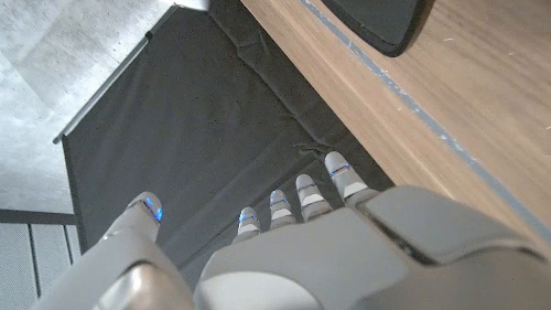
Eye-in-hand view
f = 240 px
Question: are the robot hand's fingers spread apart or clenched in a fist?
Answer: spread apart, not clenched

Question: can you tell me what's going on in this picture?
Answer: a grey robot hand with blue accents on its fingers reaches out over dark fabric next to a wooden surface, with a pale grey floor off to the left.

Question: What's the distance to the point located at 192,127 from the camera position? Roughly is fine. Tell me briefly.
Answer: It's about 72 centimeters away.

Question: How far away from the viewer does pixel 271,120 sit? Roughly is fine. Tell me briefly.
Answer: 66 centimeters.

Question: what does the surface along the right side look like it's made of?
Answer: light brown wood

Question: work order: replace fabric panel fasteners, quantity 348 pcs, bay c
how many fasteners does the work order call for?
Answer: 348 pcs

